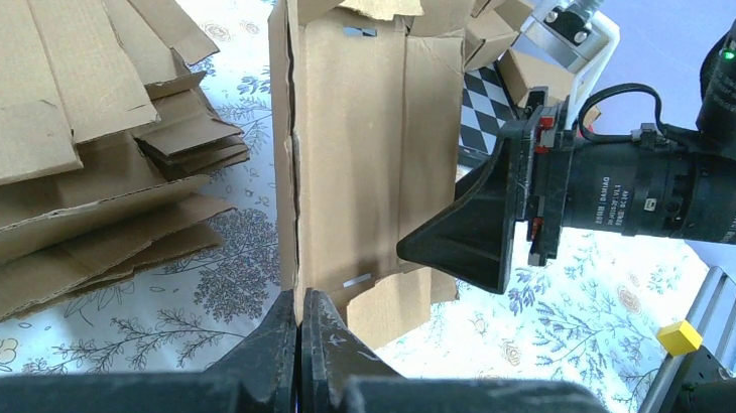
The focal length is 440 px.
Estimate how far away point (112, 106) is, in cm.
25.4
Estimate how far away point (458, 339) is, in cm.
35.3
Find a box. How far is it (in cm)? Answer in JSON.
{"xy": [365, 76], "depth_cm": 27.8}
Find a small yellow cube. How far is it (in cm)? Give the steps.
Pixel: (680, 337)
Opposite edges: (674, 324), (686, 354)
Size in pixels = √((686 - 674)² + (354 - 324)²) = 32 px
Physical size ≈ 3.4 cm
Distance from the camera = focal length × physical size / size in pixels = 440 × 3.4 / 32 = 46.8 cm
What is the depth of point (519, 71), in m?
0.561
